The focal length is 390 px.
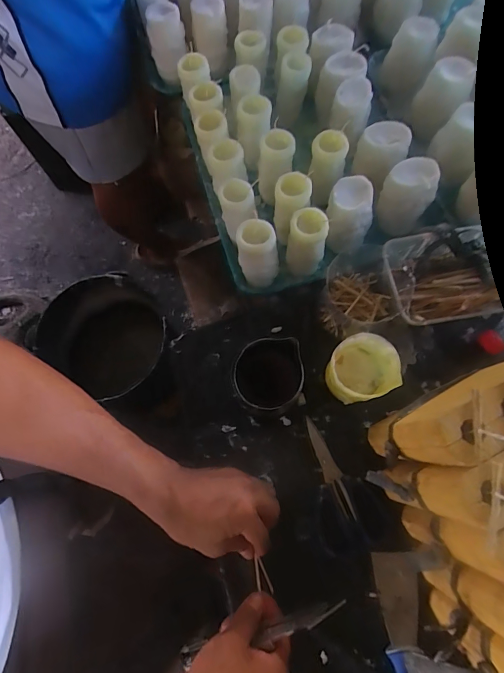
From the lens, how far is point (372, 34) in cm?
70.0

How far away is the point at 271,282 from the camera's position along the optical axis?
0.600 meters

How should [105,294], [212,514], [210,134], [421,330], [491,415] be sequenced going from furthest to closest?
[105,294] → [210,134] → [421,330] → [212,514] → [491,415]

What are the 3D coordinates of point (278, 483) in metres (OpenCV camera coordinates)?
(0.034, 0.187, 0.492)

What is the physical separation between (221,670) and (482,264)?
0.513 m

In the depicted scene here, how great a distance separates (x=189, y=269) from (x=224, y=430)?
2.831 ft

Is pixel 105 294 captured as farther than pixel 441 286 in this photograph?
Yes

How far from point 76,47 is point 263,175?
0.381 metres

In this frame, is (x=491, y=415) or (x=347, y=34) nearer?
(x=491, y=415)

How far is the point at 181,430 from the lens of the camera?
0.507m

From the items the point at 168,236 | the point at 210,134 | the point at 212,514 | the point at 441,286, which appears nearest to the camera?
the point at 212,514

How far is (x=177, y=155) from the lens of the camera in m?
1.319

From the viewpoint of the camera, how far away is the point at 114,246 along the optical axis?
1514 millimetres

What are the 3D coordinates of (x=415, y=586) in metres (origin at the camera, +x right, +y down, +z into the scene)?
(0.189, 0.290, 0.449)

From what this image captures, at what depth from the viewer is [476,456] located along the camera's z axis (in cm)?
29.6

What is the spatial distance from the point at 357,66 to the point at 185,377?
56.3 centimetres

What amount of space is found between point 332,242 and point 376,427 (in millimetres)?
274

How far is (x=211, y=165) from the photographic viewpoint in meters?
0.576

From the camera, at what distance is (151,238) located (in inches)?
58.53

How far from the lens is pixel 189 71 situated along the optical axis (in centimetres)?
62.9

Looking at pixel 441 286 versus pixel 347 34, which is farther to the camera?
pixel 347 34

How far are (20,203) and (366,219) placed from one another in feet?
5.353

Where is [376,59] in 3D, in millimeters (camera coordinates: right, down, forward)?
(236, -523, 732)
